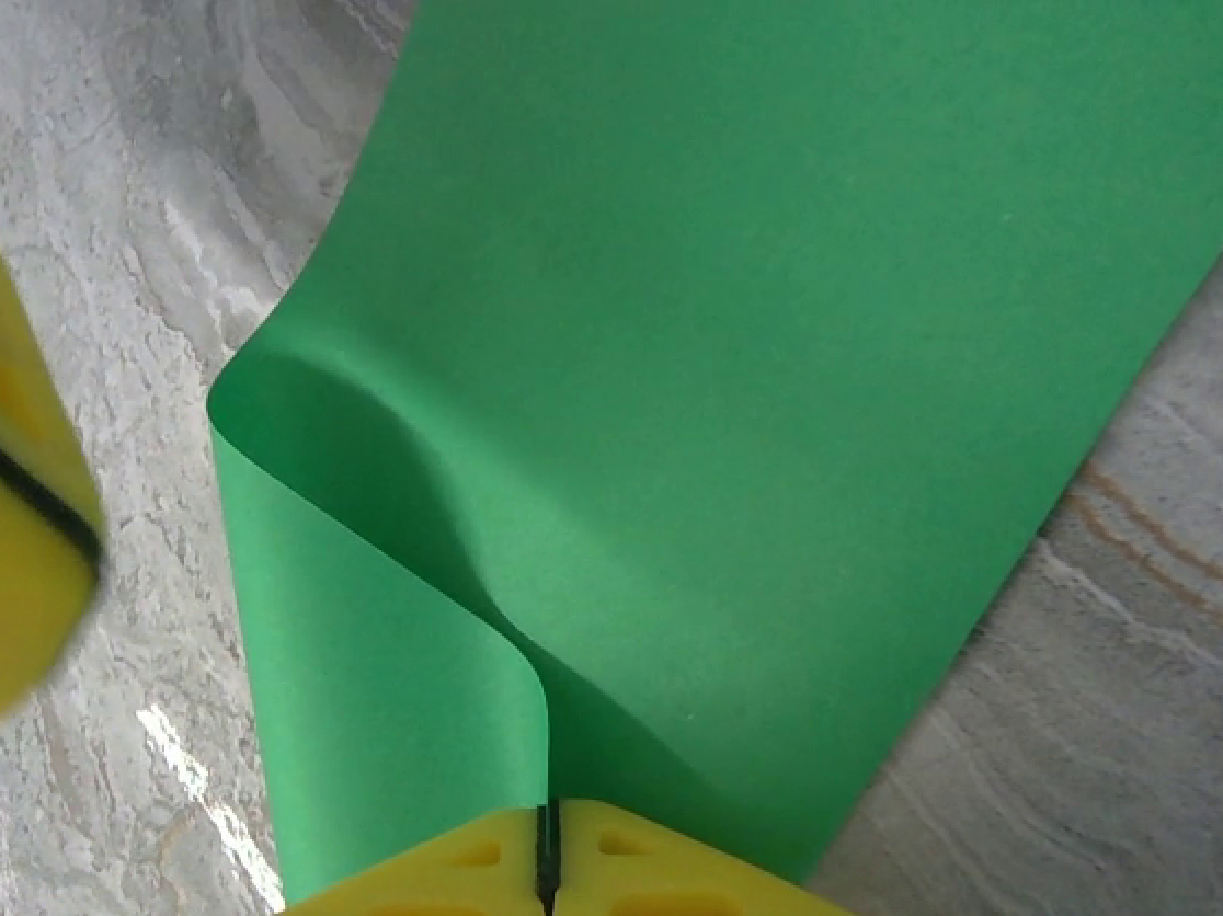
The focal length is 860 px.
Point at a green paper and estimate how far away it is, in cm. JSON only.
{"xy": [704, 338], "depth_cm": 9.0}
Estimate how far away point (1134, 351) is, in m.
0.072
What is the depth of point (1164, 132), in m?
0.071
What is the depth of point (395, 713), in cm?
10.6
